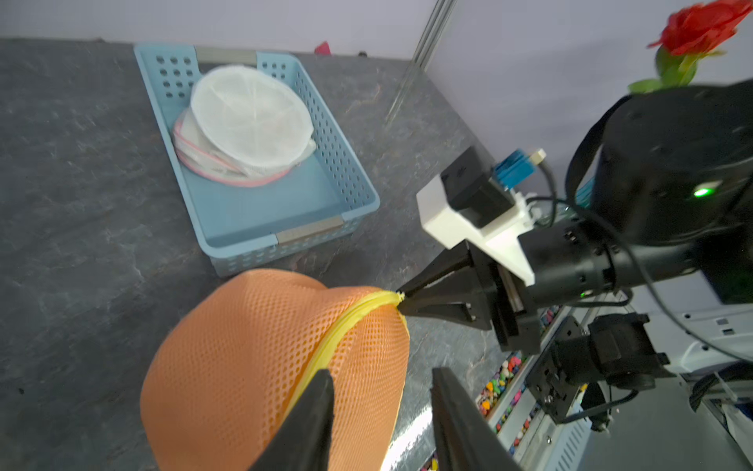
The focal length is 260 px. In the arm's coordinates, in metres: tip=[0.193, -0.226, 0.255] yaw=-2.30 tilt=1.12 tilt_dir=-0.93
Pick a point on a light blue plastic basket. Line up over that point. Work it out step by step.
Light blue plastic basket: at (252, 224)
Where the gripper would land: (290, 412)
Offset right in the image: about -0.088 m
Offset up in the image: about 0.198 m
Image right, in the arm's axes = (cos(yaw), sin(yaw)) = (cos(-2.30), sin(-2.30)) = (-0.666, -0.746)
Image up, in the arm's axes = (-sin(yaw), cos(yaw)) = (0.746, -0.666)
Move = offset right * image right + offset up * image up = -0.088 * (-0.666, -0.746) + 0.198 * (0.746, -0.666) = (0.206, -0.066) m
New position = tip + move = (0.193, -0.226) + (0.206, -0.066) = (0.399, -0.292) m
Distance to move = sqrt(0.206^2 + (-0.066)^2) = 0.216 m
Lined up already (within 0.02 m)? 0.216 >= 0.02, so no
